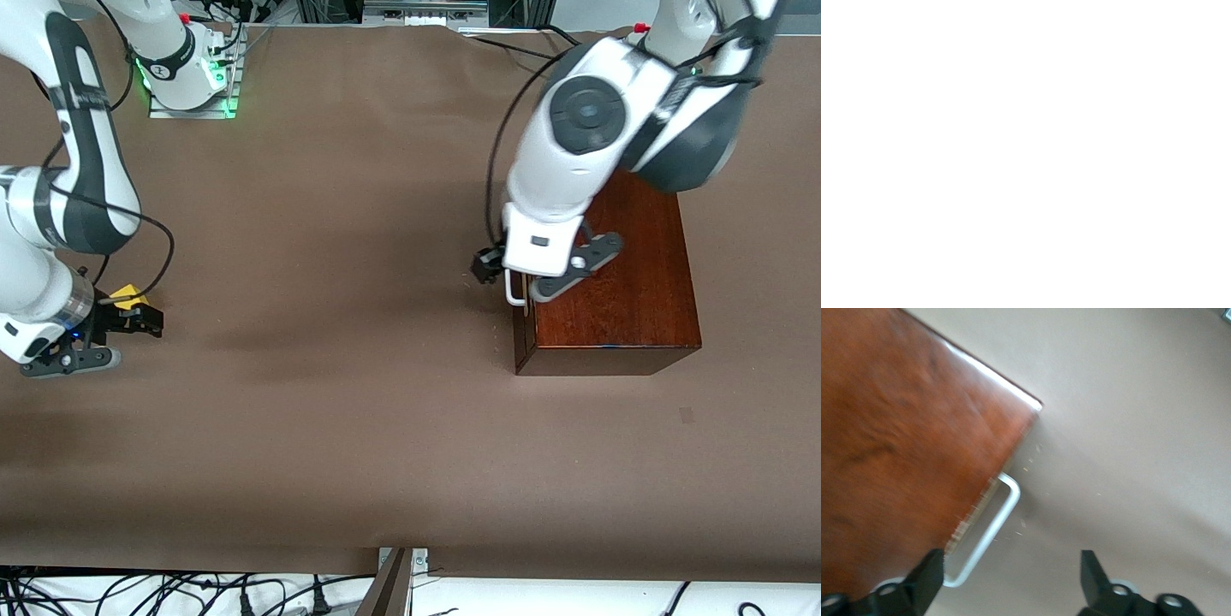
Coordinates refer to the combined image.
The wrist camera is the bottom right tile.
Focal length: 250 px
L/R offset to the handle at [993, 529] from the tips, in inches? 1.5 in left or so.
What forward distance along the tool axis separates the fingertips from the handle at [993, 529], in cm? Roughly 17.8 cm.
